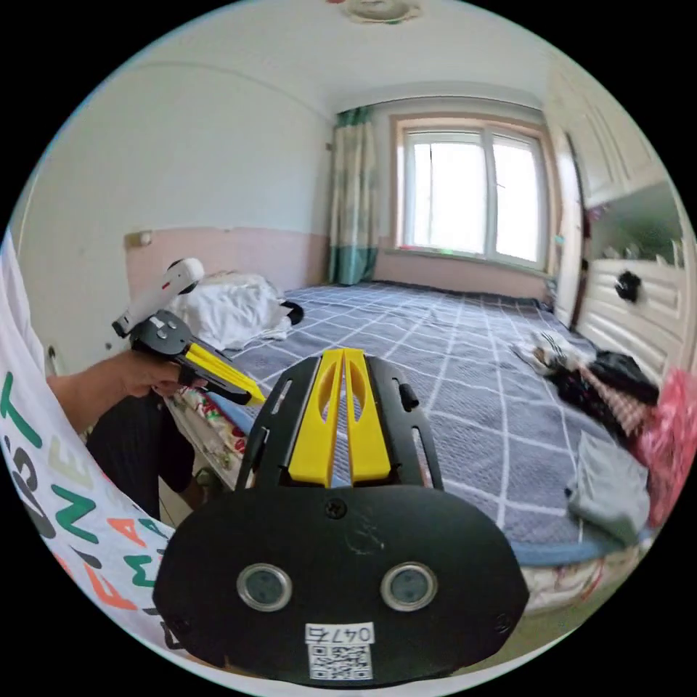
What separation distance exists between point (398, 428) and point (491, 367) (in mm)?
698

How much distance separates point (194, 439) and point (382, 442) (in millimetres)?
473

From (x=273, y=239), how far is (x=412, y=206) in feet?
5.087

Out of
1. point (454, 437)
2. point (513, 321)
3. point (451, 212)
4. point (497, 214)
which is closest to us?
point (454, 437)

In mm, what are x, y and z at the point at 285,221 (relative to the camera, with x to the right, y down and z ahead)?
(-597, -1203, 1600)

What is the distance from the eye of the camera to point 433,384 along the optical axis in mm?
518

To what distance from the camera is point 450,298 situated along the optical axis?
1687 millimetres

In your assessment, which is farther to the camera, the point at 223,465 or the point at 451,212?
the point at 451,212

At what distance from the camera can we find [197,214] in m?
0.985

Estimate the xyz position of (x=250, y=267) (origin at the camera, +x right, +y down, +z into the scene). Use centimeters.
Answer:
(-82.4, -69.5, 147.1)

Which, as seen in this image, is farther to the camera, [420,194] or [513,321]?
[420,194]

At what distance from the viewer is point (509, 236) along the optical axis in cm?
145.9

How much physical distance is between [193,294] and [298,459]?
85.4cm

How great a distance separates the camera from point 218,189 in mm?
1022

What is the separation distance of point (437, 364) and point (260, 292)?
0.771 m

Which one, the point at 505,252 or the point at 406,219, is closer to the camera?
the point at 505,252

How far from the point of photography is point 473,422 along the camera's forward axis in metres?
0.380

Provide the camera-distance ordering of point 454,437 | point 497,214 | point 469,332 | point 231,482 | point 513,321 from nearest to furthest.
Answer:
point 231,482 < point 454,437 < point 469,332 < point 513,321 < point 497,214

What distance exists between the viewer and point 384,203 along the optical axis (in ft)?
6.044

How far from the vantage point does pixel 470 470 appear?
0.277 meters

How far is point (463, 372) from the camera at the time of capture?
0.573m

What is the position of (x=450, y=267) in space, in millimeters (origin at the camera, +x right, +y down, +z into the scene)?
(1000, -843, 1783)

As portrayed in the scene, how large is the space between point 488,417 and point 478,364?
27.4 centimetres
